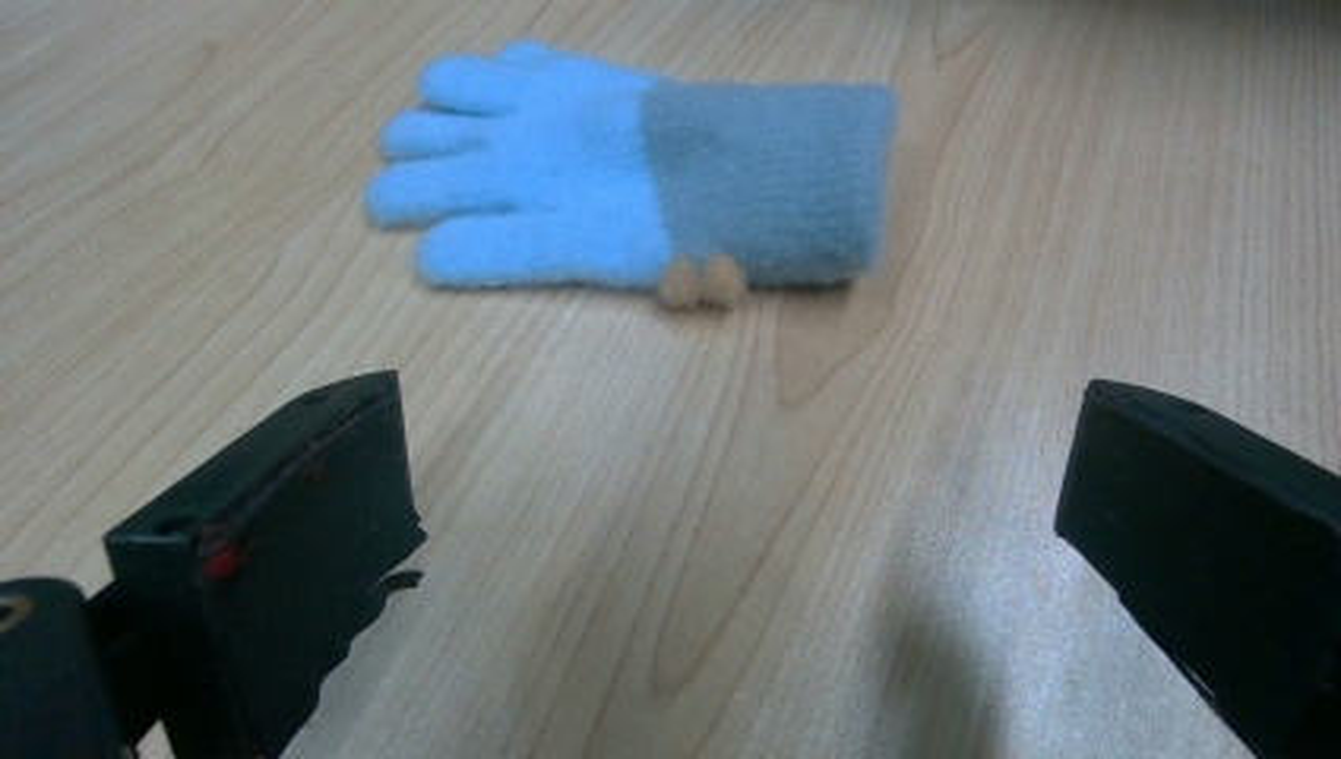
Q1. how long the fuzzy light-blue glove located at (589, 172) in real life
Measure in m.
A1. 0.12 meters, roughly.

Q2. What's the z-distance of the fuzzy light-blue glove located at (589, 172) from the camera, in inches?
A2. Approximately 6 inches.

